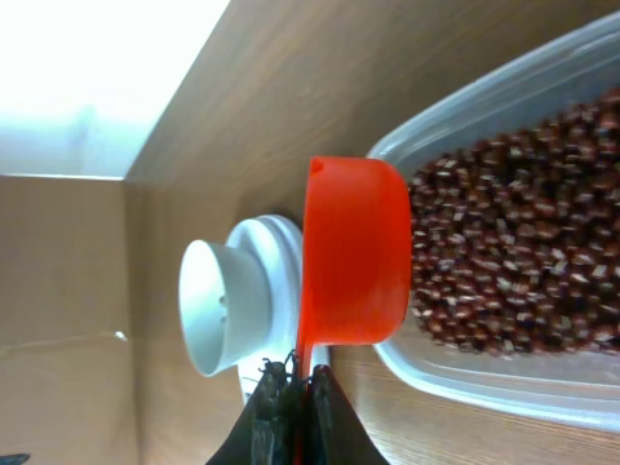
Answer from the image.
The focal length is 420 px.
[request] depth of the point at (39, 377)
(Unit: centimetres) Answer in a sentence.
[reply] The point at (39, 377) is at a depth of 95.6 centimetres.
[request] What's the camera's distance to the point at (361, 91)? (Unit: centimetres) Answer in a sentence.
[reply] In camera coordinates, the point at (361, 91) has a depth of 32.3 centimetres.
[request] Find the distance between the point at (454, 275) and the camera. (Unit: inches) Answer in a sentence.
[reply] The point at (454, 275) has a depth from the camera of 7.5 inches.
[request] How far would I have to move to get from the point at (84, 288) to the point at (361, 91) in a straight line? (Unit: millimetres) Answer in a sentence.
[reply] The direct distance between the point at (84, 288) and the point at (361, 91) works out to 966 millimetres.
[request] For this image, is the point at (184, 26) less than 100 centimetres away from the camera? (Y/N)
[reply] Y
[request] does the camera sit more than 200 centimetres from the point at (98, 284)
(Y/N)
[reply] N
